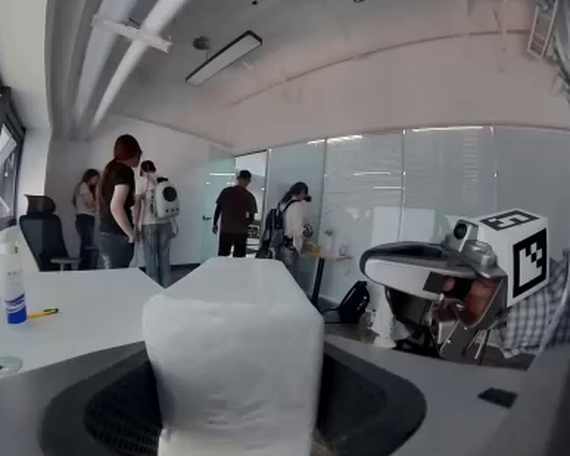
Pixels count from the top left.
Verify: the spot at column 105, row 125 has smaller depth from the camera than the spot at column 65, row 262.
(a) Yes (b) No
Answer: b
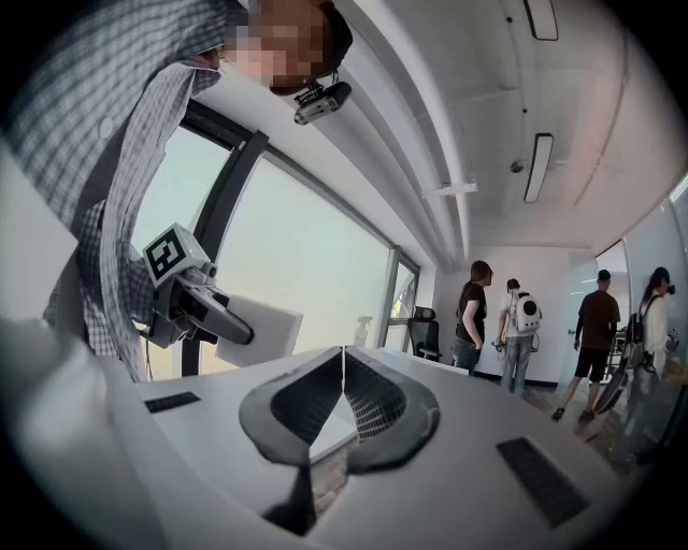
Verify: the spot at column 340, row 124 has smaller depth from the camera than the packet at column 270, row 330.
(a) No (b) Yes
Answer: a
